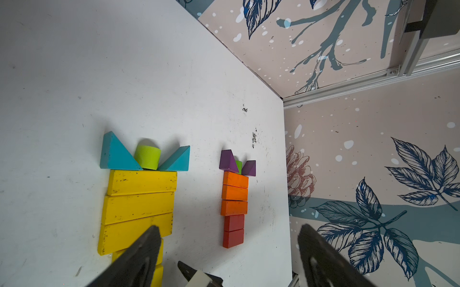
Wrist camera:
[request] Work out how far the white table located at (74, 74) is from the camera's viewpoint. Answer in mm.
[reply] 191 mm
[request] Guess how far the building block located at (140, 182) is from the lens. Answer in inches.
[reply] 8.7 in
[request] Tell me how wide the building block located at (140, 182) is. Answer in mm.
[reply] 30 mm
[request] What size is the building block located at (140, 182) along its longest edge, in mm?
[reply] 91 mm
